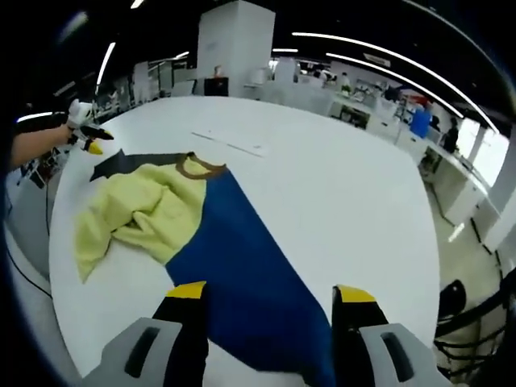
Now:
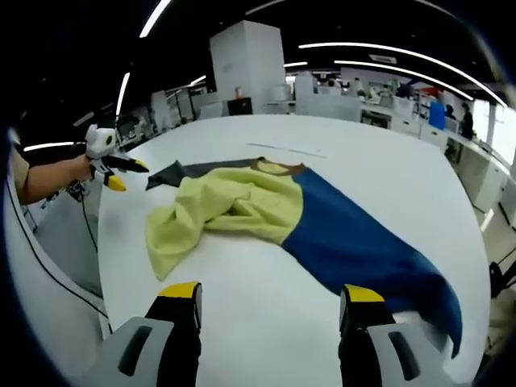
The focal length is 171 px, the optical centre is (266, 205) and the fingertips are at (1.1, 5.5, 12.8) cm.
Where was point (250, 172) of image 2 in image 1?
[167, 172]
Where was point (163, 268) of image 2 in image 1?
[83, 273]
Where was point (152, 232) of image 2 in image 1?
[76, 234]
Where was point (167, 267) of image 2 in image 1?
[85, 273]
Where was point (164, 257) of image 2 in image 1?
[81, 263]
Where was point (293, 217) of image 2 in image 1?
[182, 237]
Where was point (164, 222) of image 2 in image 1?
[83, 226]
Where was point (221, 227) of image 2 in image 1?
[123, 239]
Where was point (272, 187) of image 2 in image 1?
[180, 194]
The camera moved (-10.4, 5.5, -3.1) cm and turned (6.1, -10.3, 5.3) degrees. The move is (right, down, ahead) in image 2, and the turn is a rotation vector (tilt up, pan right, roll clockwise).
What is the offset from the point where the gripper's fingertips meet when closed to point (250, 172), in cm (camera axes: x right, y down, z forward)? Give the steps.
In image 1: (167, 172)
Lens distortion: too large to triangulate
Depth by eye ≈ 35.1 cm
Right of the camera ≈ -3.3 cm
Down from the camera ≈ -7.1 cm
Offset = (right, down, depth) − fingertips = (-3.3, -7.1, 35.1) − (1.1, 5.5, 12.8) = (-4.4, -12.6, 22.3) cm
Between the fingers? no
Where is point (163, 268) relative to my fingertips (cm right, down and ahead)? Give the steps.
In image 1: (83, 273)
Lens distortion: too large to triangulate
Depth by eye ≈ 19.5 cm
Right of the camera ≈ -14.3 cm
Down from the camera ≈ 8.7 cm
Offset = (right, down, depth) − fingertips = (-14.3, 8.7, 19.5) − (1.1, 5.5, 12.8) = (-15.4, 3.2, 6.7) cm
Between the fingers? no
